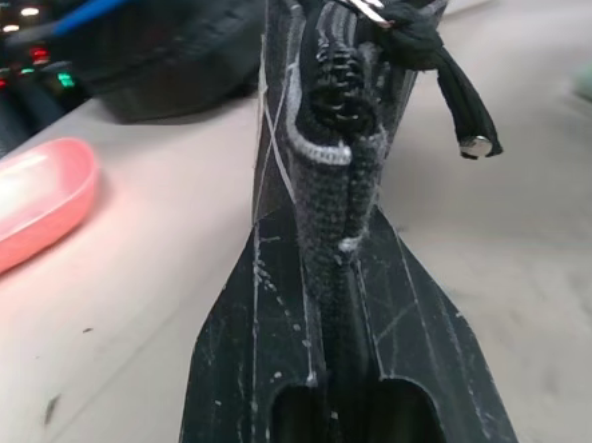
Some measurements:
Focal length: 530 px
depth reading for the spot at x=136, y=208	36.7 cm
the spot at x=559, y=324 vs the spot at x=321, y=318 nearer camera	The spot at x=321, y=318
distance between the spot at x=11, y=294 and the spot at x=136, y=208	9.8 cm
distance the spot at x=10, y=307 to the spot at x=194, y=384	31.0 cm
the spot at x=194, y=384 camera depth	6.2 cm
